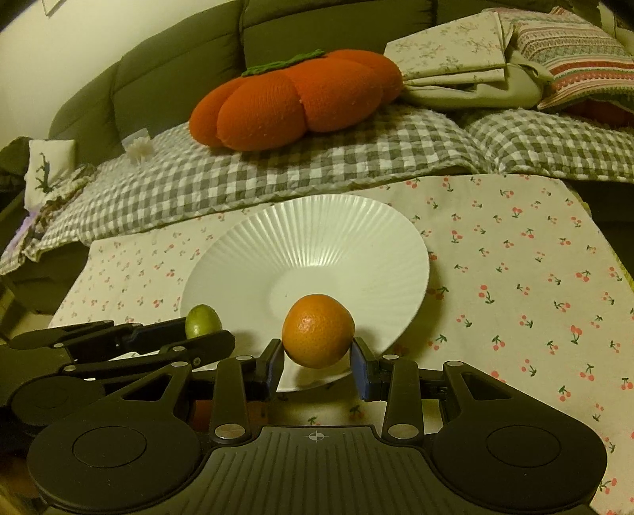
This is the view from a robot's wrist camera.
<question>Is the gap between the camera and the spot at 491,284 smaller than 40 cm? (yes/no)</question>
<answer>yes</answer>
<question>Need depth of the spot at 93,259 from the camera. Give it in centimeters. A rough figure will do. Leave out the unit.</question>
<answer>44</answer>
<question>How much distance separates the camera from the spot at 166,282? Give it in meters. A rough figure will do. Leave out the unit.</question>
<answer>0.33</answer>
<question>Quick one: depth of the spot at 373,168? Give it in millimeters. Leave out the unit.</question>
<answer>350</answer>
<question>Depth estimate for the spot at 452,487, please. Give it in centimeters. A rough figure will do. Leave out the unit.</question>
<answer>4</answer>
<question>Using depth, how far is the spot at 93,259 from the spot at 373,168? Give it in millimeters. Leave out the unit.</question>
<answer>509</answer>
